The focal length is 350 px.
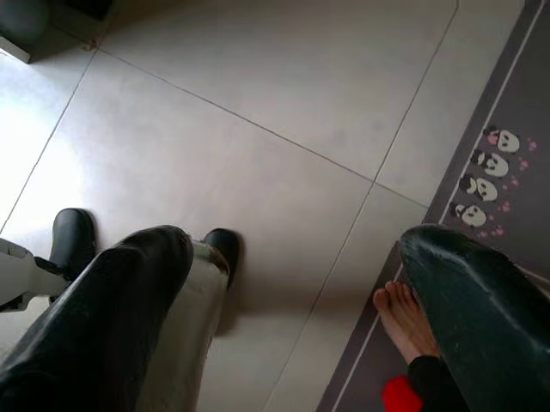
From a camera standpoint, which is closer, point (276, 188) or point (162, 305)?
point (162, 305)

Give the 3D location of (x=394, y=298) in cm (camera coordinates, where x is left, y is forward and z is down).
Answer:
(-20.5, 59.6, 16.3)

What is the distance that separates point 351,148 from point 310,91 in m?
0.13

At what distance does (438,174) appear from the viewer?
641 mm

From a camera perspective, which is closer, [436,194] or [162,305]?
[162,305]

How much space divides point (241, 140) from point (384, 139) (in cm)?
27.0

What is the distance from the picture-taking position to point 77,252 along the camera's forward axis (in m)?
0.61

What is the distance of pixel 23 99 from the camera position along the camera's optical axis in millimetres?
663

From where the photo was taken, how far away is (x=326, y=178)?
0.64 meters

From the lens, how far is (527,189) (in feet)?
2.08

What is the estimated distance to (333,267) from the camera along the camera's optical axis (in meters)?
0.63

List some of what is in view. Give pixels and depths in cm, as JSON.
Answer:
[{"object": "floor", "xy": [258, 112], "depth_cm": 65.3}]

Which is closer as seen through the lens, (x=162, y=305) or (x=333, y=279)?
(x=162, y=305)

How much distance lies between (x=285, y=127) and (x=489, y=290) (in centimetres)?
61.0

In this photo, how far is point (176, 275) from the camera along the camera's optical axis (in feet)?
0.29

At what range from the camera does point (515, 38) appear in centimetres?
65.6

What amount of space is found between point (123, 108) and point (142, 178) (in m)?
0.14

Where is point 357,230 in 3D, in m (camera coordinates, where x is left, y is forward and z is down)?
(-0.151, 0.634, 0.050)
